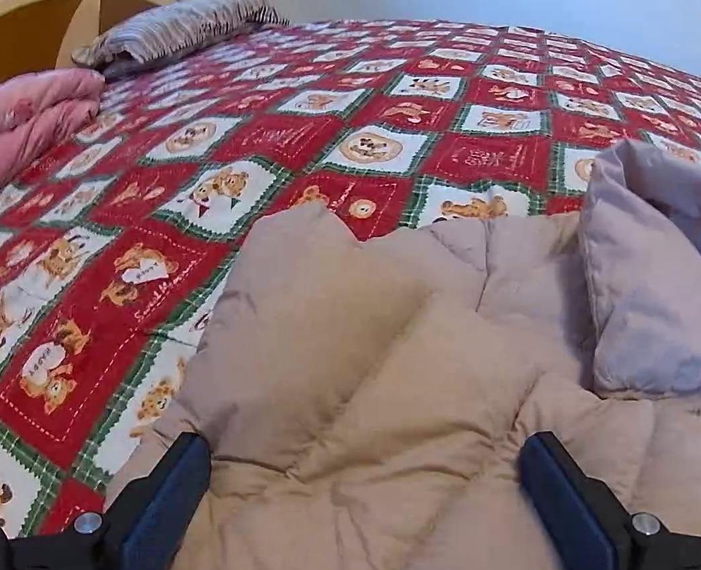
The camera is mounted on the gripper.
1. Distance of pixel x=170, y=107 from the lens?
52.5 centimetres.
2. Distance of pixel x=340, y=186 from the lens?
29.0 centimetres.
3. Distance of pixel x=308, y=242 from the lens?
14.1 centimetres.
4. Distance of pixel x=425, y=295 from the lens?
13.4 centimetres.
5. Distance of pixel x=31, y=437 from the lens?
15.1 centimetres.
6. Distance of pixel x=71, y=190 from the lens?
36.8 centimetres.
